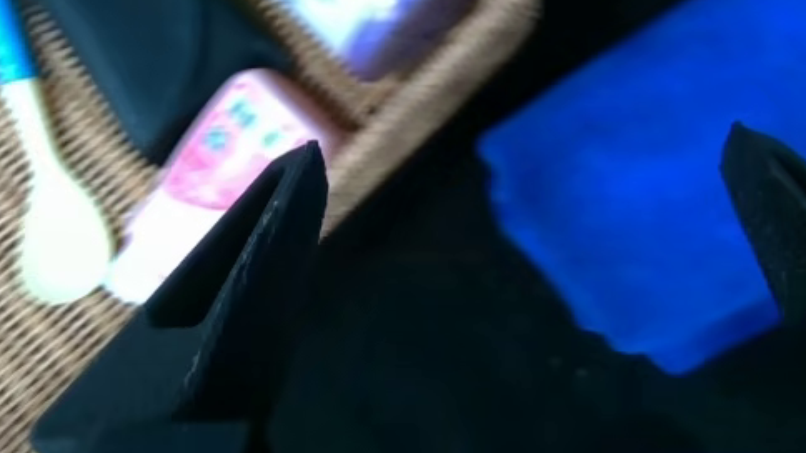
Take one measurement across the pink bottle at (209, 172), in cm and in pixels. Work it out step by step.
Physical size: about 9.7 cm
Opposite edges: (127, 236), (305, 99)
Size in pixels = sqrt((305 - 127)^2 + (236 - 99)^2) = 225 px
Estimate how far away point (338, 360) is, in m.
0.25
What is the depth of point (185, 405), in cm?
6.3
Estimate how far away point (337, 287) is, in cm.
25.1
